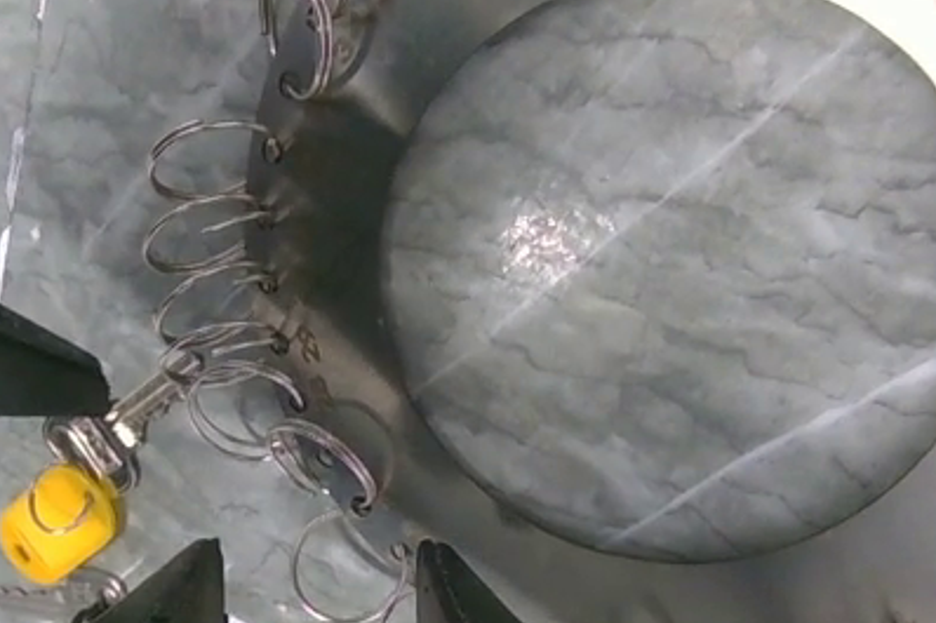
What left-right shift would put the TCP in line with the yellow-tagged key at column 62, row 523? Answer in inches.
2.5 inches left
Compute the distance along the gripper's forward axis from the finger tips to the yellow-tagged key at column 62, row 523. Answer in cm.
4.3 centimeters
